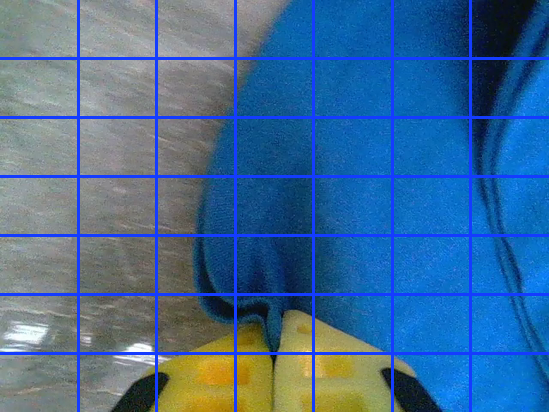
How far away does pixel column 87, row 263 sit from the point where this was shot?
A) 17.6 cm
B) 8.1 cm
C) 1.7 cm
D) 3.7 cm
B
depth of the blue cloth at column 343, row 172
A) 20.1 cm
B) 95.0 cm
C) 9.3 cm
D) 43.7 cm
C
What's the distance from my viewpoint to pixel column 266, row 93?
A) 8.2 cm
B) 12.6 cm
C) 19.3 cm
A
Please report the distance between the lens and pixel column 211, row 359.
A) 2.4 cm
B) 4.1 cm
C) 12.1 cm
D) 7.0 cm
D
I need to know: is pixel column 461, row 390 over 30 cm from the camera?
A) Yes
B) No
B
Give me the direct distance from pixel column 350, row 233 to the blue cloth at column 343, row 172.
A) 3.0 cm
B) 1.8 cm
B
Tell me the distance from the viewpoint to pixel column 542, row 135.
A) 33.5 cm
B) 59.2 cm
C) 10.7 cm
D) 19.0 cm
C
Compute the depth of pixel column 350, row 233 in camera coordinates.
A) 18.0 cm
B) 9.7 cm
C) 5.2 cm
B
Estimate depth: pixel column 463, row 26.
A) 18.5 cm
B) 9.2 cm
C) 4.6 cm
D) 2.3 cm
B
